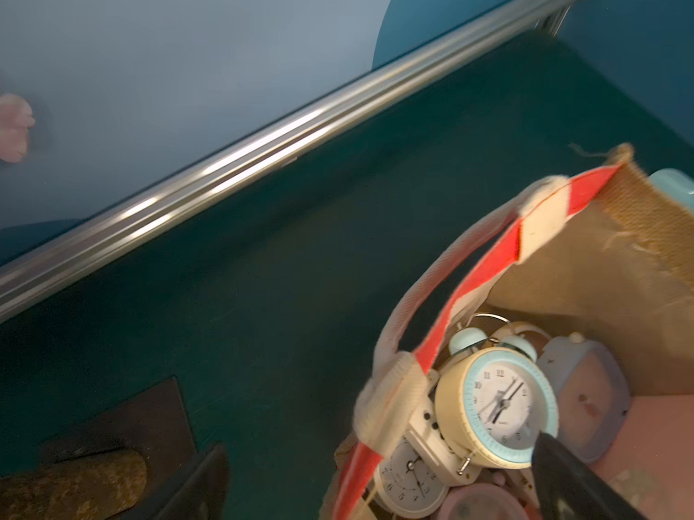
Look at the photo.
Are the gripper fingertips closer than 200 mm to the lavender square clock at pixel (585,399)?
No.
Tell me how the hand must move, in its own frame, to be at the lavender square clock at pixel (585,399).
Right 201 mm; down 164 mm; forward 141 mm.
